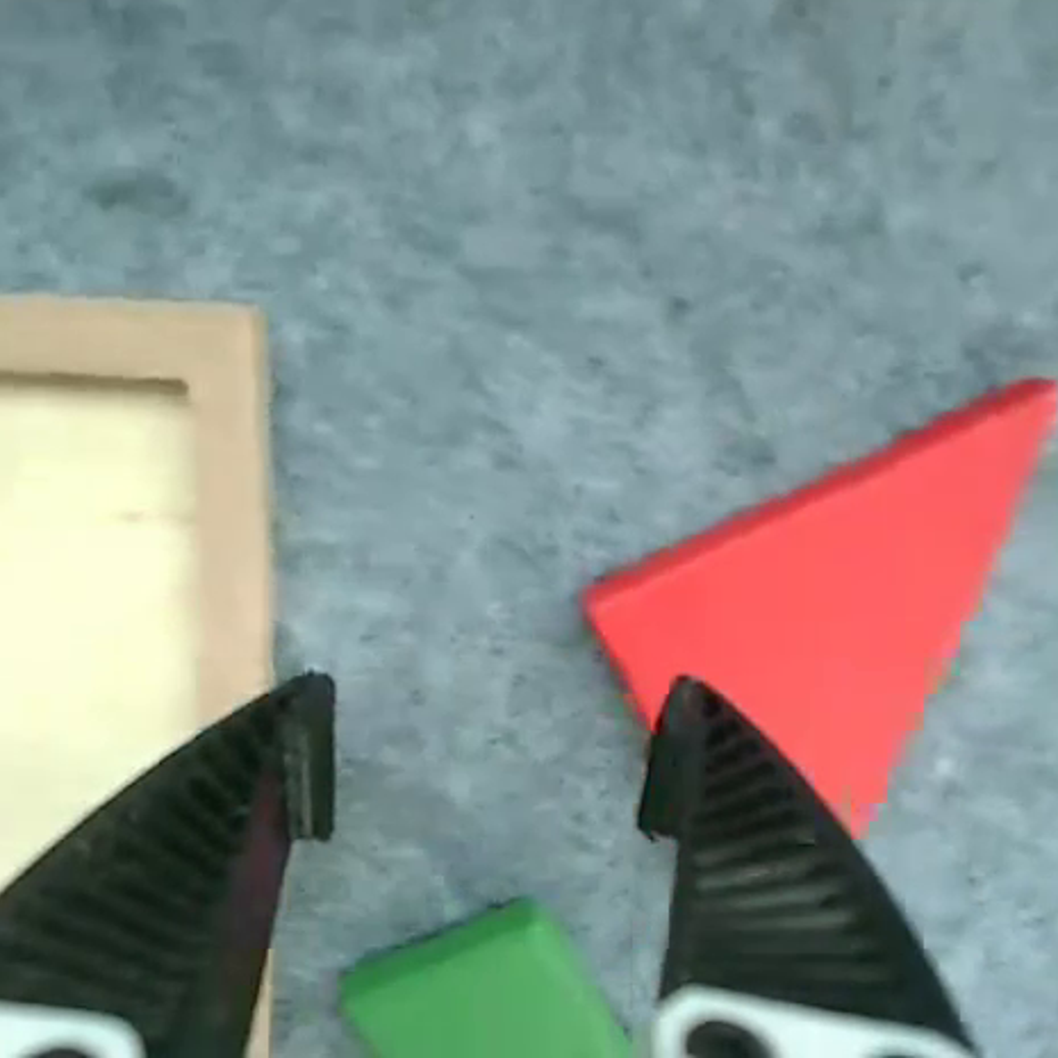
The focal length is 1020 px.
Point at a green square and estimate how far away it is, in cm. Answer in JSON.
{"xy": [497, 988], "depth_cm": 15.6}
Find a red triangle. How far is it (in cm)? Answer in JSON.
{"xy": [820, 608], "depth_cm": 14.0}
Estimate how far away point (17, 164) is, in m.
0.138
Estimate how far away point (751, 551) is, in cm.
13.8
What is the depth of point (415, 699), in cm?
15.5
